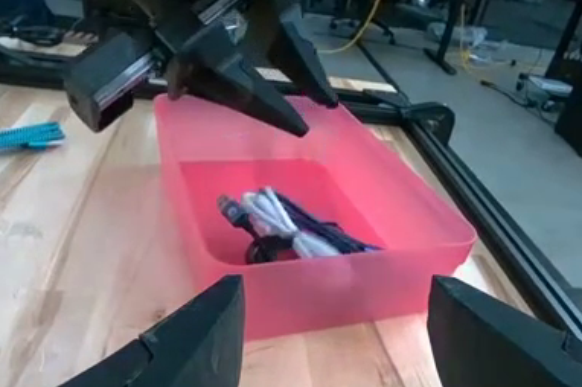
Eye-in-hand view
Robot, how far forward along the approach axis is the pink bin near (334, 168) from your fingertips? 0.405 meters
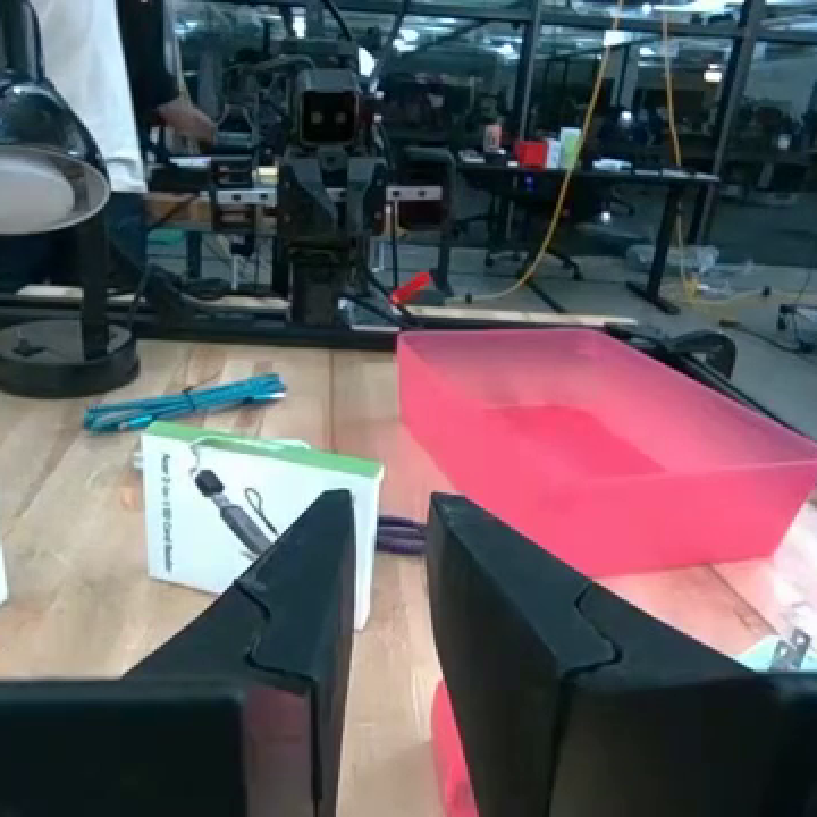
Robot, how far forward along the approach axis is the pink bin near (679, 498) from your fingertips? 0.256 meters
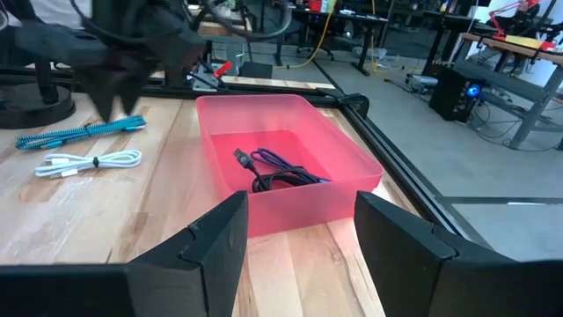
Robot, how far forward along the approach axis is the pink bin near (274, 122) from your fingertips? 0.426 meters
